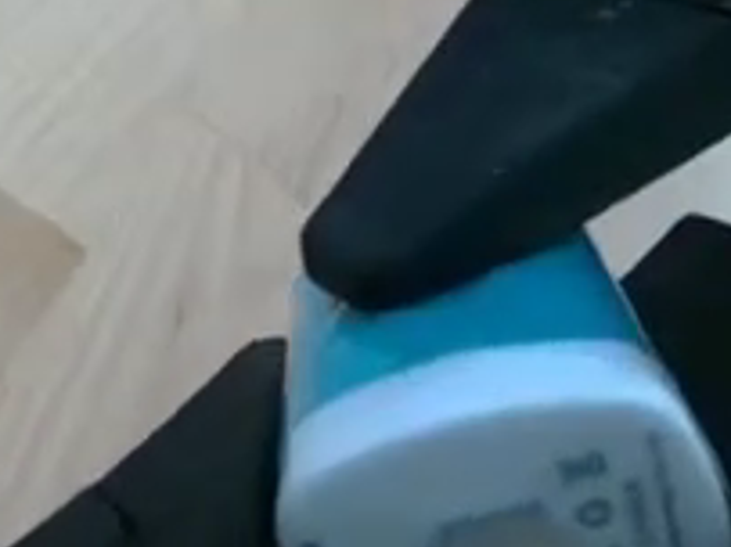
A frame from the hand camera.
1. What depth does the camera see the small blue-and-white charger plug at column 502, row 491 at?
The distance between the lens and the small blue-and-white charger plug at column 502, row 491 is 3.0 in.
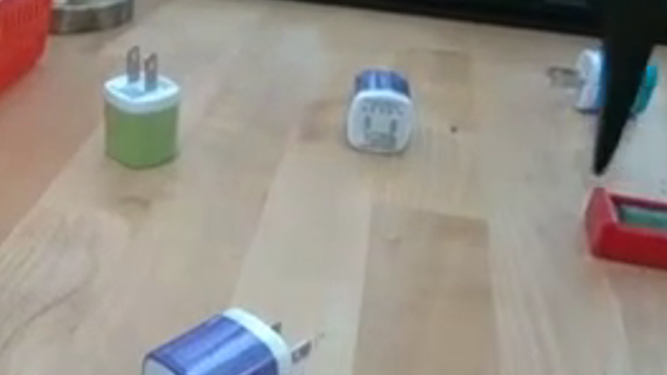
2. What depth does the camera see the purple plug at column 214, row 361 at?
The distance between the lens and the purple plug at column 214, row 361 is 8.8 in.
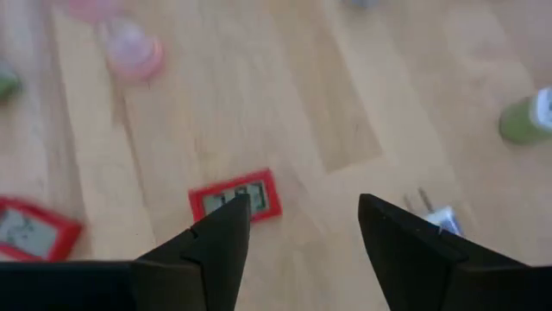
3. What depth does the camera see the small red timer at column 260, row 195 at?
The distance between the lens and the small red timer at column 260, row 195 is 7.6 in.
